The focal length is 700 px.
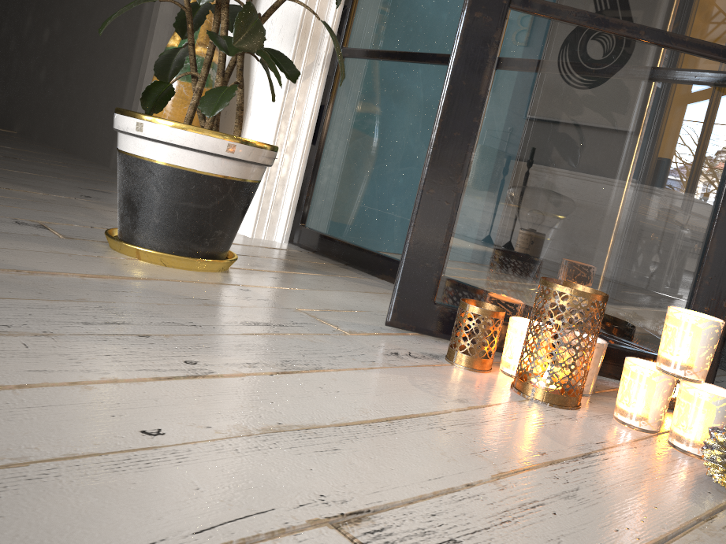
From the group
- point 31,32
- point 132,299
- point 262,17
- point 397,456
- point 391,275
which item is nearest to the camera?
point 397,456

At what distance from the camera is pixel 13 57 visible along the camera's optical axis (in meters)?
4.63

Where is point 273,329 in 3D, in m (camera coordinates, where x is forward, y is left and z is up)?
(1.16, 0.15, -0.09)

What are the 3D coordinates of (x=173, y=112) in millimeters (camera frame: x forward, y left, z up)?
(2044, 558, 470)

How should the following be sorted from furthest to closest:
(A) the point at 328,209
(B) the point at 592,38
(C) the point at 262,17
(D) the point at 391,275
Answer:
1. (A) the point at 328,209
2. (D) the point at 391,275
3. (C) the point at 262,17
4. (B) the point at 592,38

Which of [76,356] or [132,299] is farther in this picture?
[132,299]

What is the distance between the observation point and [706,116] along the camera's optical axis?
4.21 ft

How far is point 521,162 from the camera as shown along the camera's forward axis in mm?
1299

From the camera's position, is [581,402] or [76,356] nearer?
[76,356]

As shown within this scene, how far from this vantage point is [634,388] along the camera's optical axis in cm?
107

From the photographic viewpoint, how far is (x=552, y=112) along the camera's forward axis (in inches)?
50.6

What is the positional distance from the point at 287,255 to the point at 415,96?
0.58 meters

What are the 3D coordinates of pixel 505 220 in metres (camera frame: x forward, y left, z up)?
(1.31, -0.27, 0.10)

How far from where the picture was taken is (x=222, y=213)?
148 cm

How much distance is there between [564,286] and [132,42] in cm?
300

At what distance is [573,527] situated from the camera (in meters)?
0.69

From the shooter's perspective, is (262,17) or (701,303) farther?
(262,17)

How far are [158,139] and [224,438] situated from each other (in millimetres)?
837

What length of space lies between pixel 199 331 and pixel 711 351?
75 cm

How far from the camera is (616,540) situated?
0.69 metres

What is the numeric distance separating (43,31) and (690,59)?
4.13 metres

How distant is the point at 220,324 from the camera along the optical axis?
111cm

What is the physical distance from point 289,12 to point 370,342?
4.32 feet
